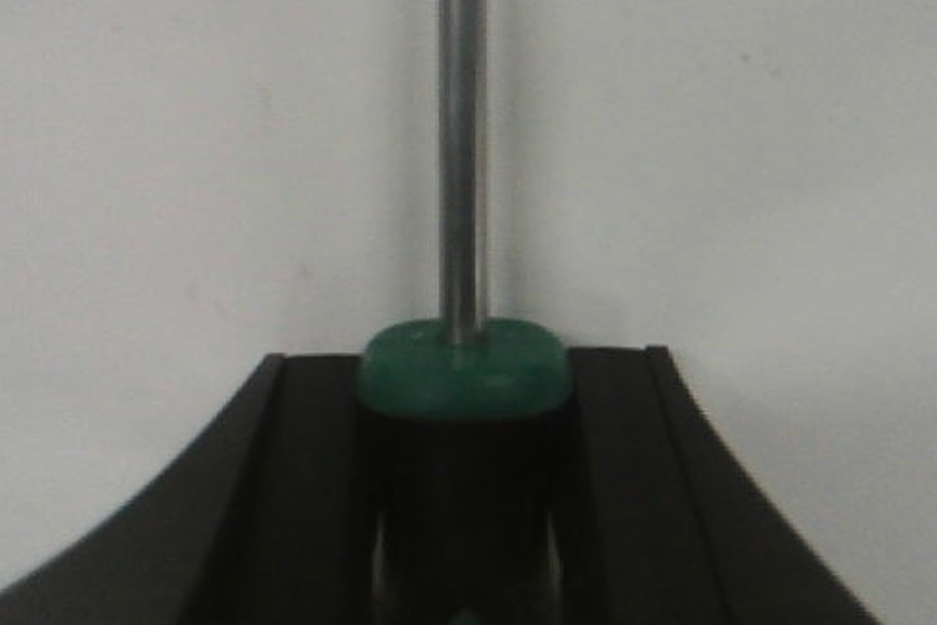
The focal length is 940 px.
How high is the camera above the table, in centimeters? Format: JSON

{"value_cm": 11.8}

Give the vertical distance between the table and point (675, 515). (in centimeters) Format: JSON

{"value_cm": 4.3}

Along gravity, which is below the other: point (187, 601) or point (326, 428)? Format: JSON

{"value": "point (326, 428)"}

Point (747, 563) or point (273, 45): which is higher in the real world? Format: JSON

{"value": "point (747, 563)"}

